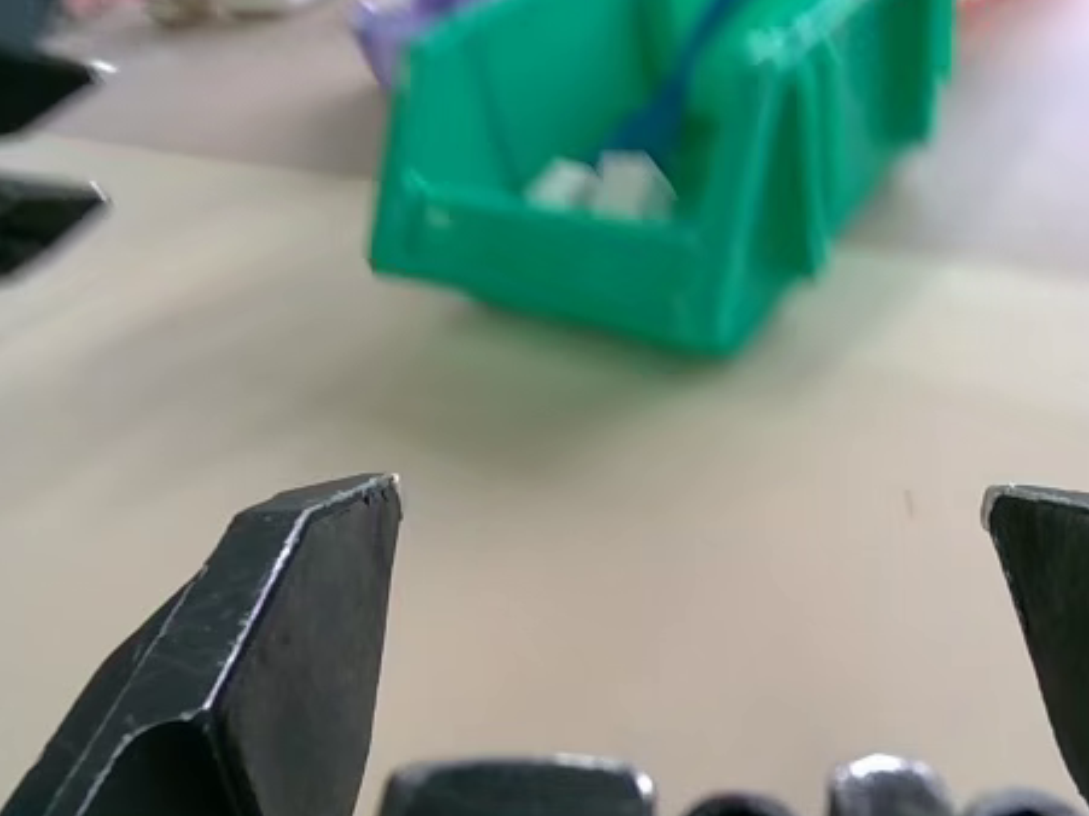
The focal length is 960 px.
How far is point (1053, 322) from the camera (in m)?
0.23
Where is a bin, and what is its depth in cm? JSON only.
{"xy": [817, 80], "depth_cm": 23.1}
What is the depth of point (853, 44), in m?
0.25
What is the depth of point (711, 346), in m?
0.23
